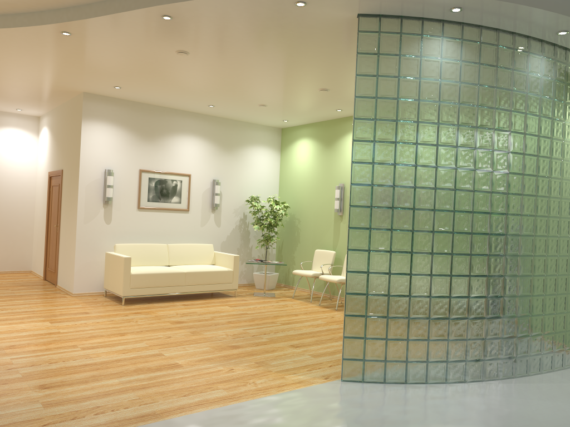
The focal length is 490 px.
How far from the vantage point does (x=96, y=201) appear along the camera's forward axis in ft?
27.1

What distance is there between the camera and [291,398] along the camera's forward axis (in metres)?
4.00

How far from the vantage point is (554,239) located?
5.08m

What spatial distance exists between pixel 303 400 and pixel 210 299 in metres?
4.58

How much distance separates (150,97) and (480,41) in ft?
17.8

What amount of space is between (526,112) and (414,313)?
226cm

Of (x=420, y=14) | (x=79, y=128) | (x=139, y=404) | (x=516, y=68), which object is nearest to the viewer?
(x=139, y=404)

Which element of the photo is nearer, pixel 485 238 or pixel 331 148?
pixel 485 238

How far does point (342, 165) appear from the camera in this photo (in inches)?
358

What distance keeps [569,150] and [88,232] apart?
22.9 ft

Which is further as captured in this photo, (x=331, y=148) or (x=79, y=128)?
(x=331, y=148)

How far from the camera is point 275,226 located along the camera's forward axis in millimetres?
9893

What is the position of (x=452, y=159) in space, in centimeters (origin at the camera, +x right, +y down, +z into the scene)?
(155, -50, 457)

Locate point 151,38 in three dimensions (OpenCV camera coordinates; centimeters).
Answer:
(-145, -191, 538)

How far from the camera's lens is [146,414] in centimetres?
357

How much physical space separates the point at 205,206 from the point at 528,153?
20.0 ft

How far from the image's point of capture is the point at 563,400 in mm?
4270

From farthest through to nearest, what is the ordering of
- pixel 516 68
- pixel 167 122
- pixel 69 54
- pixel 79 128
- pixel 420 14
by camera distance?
pixel 167 122 → pixel 79 128 → pixel 69 54 → pixel 516 68 → pixel 420 14

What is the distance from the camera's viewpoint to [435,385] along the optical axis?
452 centimetres

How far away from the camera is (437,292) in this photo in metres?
4.55

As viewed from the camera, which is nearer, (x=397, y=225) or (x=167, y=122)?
(x=397, y=225)

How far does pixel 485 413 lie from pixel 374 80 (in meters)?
2.96

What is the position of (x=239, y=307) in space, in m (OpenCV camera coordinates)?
(-0.71, 1.49, 7.77)
